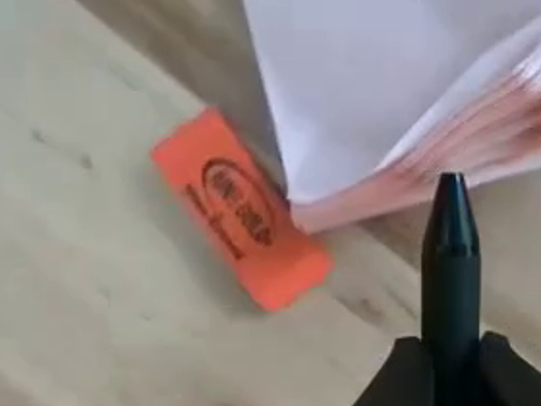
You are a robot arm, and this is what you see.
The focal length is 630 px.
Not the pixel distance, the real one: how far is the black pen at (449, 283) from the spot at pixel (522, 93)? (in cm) The distance is about 5.2 cm.
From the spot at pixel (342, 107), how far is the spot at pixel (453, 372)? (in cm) 7.4 cm or so.
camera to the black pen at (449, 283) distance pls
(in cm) About 9.4 cm.
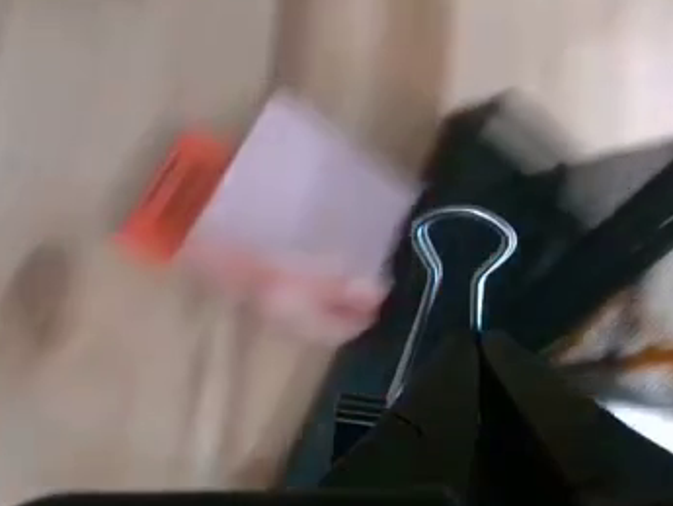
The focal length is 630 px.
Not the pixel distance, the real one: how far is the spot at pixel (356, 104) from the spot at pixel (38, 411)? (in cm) The distance is about 16.0 cm.
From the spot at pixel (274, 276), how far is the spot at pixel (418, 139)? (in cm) 9.2 cm or so.
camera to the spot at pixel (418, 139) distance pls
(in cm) About 28.2 cm.
